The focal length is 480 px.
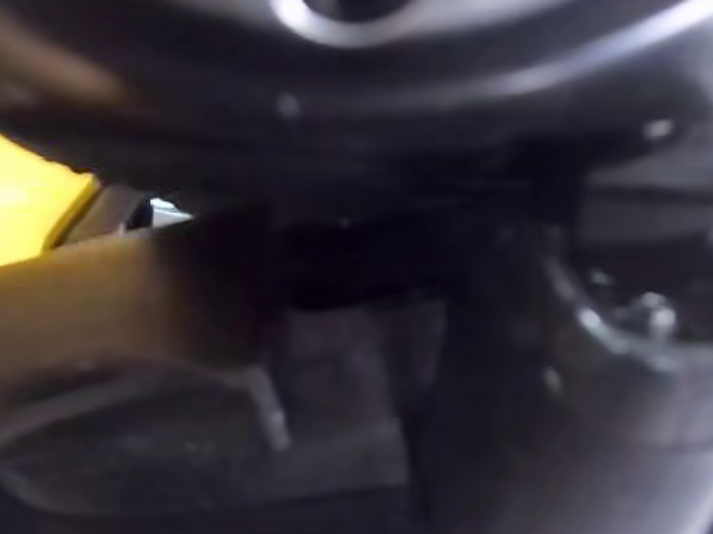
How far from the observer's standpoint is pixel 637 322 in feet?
0.158

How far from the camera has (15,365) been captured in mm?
64

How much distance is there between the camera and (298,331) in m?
0.064

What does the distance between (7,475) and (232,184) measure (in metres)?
0.057

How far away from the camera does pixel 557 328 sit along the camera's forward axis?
5.0 cm

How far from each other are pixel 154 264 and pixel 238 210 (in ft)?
0.047

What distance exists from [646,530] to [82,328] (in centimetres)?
7.7

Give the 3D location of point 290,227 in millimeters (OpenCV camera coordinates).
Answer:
(-9, -5, 68)

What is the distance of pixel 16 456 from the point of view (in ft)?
0.227

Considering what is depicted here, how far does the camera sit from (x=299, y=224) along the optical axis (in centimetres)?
6.7

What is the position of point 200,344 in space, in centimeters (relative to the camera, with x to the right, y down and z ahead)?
(-2.1, 1.0, 6.3)

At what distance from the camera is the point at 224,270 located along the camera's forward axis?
67mm

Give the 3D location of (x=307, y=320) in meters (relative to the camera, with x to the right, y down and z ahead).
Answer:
(-0.006, 0.007, 0.063)

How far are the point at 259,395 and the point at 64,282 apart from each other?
3.3cm

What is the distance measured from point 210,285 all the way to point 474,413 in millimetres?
40

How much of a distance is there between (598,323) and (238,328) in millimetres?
43

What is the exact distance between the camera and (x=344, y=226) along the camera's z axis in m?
0.067

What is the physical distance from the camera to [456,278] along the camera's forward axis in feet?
0.205
